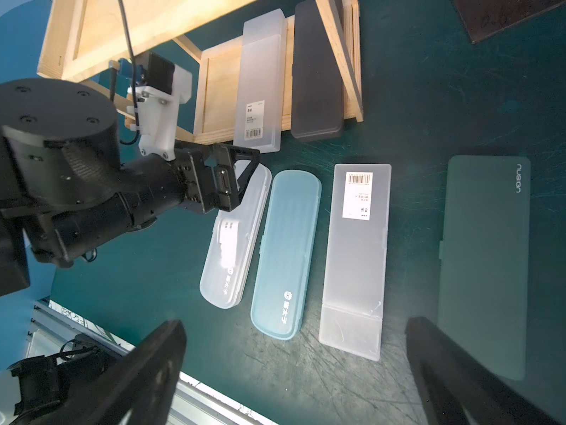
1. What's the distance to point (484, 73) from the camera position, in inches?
10.7 in
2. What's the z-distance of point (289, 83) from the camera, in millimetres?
347 mm
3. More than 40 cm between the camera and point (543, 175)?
No
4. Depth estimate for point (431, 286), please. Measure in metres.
0.272 m
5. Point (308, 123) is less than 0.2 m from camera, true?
No
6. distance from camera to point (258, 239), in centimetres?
38.5 cm
